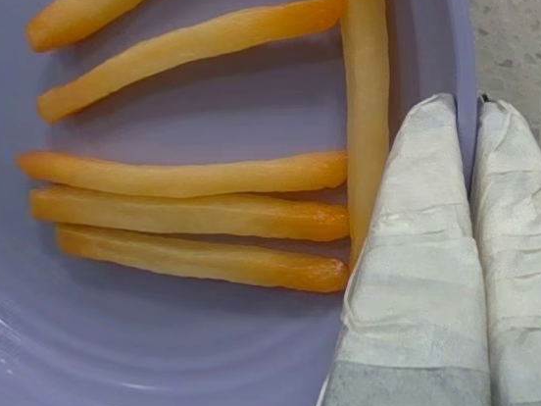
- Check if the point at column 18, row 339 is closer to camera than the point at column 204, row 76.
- nope
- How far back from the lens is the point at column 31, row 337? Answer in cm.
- 20.5 cm.
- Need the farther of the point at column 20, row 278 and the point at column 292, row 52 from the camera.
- The point at column 20, row 278 lies farther out.
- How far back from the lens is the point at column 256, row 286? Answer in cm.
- Looks like 18.4 cm.
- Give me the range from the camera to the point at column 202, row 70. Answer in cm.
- Estimated at 17.0 cm.
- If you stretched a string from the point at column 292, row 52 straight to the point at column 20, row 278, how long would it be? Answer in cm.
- Just about 11.0 cm.
